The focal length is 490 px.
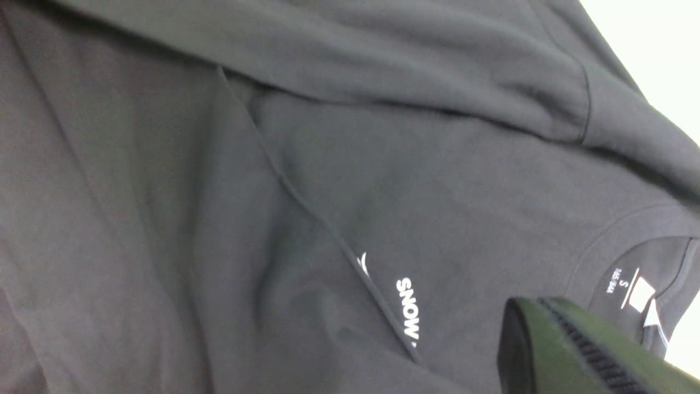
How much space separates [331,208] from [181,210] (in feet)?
0.252

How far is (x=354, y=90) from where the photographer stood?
0.276 meters

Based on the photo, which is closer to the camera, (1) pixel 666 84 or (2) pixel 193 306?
(2) pixel 193 306

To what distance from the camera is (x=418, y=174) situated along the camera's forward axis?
27.9 centimetres

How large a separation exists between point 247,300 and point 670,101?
1.096 feet

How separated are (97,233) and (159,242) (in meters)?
0.029

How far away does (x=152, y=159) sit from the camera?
0.256 m

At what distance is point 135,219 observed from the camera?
0.249 metres

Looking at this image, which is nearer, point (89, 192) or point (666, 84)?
point (89, 192)

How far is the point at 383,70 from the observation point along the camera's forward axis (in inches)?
10.80

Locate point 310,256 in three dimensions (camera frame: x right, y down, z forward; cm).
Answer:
(-2.6, 2.6, 25.9)

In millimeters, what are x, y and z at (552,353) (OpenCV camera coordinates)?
(33, 25, 86)

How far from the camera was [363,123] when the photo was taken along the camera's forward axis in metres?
0.280

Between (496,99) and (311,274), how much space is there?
0.478 ft

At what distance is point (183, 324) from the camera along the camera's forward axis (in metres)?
0.248

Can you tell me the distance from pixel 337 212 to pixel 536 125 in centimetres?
12.9

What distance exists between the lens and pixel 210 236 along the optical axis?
0.254 metres

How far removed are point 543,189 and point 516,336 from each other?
0.222m

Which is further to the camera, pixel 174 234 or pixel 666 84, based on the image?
pixel 666 84

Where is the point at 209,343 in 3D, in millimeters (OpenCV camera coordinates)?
(-75, 69, 249)

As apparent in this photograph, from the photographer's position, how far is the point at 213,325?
0.818 ft
